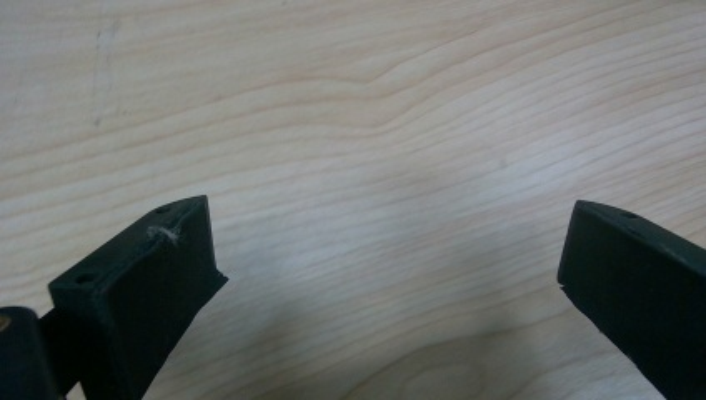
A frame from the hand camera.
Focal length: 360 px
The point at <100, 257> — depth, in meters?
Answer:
~0.06 meters.
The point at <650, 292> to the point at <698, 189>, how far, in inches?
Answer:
~3 inches.
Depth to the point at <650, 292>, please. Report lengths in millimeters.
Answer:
~68 millimeters.
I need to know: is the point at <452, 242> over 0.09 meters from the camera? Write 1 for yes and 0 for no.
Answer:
1
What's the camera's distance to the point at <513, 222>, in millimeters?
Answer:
~123 millimeters.
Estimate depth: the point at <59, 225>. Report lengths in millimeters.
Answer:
~137 millimeters.
